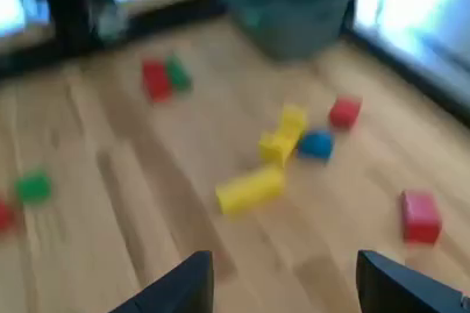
How far ahead of the fingertips, along the gripper's axis, is the green block at 33,186, in cm? roughly 29.6cm
How far is the pink block at 421,215 from my fingertips, in cm? roughly 28.7cm
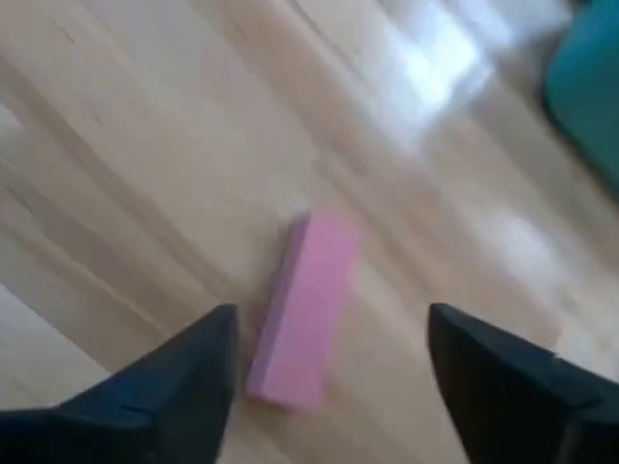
How far ahead of the fingertips, along the gripper's axis, is the pink bar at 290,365, in cm? roughly 4.5cm
